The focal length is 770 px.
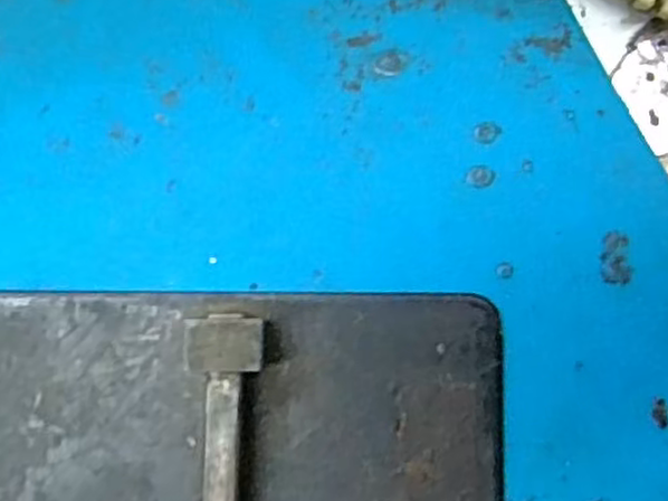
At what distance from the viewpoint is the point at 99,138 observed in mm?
120

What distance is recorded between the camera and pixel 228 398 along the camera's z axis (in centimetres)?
10.7

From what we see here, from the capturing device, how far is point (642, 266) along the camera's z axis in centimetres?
11.7

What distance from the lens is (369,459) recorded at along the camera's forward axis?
11.5 cm

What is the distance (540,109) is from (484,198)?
1.7 centimetres

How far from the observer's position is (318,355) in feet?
0.380

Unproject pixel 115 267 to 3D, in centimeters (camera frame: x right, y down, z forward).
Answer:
(-3.1, 0.2, 11.8)

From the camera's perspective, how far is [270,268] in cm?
11.9

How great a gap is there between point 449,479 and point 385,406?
14 mm

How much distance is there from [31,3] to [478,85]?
0.069 metres

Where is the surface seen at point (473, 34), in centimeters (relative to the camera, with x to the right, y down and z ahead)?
(2.3, -3.5, 12.1)

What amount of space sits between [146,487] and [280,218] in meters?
0.042

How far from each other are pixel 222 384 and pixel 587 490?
57 mm

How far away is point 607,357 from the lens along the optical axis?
117 mm

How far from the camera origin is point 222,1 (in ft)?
0.398

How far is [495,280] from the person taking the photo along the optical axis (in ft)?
0.388

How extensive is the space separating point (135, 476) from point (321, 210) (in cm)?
4.6

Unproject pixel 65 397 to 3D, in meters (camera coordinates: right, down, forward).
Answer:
(-0.037, 0.020, 0.115)
